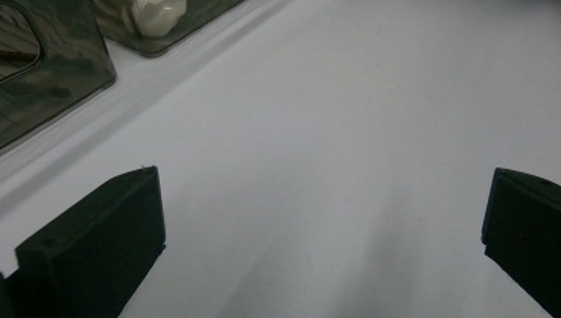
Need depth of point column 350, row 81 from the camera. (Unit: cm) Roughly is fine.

21

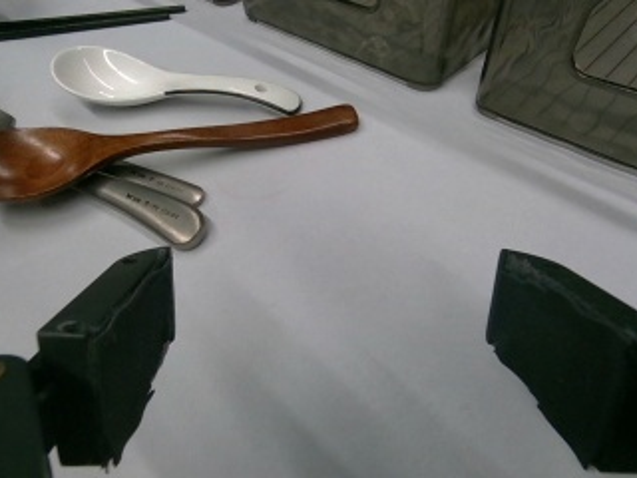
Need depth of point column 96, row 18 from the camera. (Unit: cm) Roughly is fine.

30

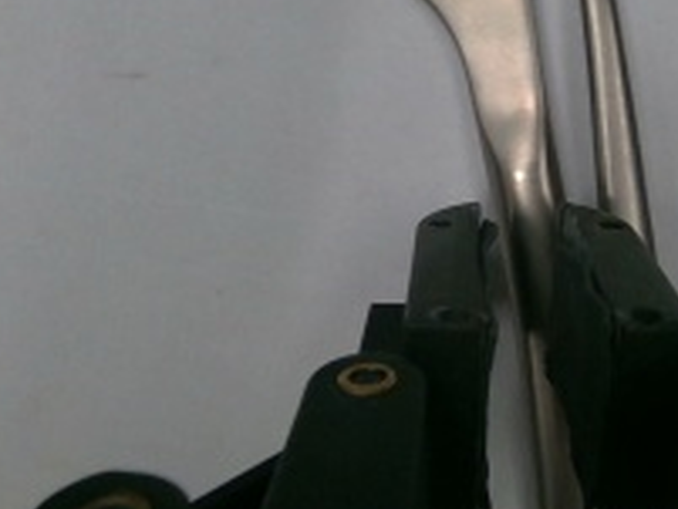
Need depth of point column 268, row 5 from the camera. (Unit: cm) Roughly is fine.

12

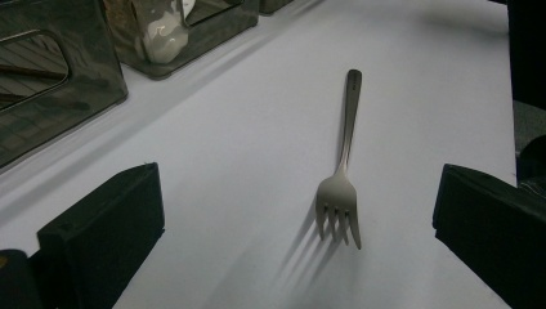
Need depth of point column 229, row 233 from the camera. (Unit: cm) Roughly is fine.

14

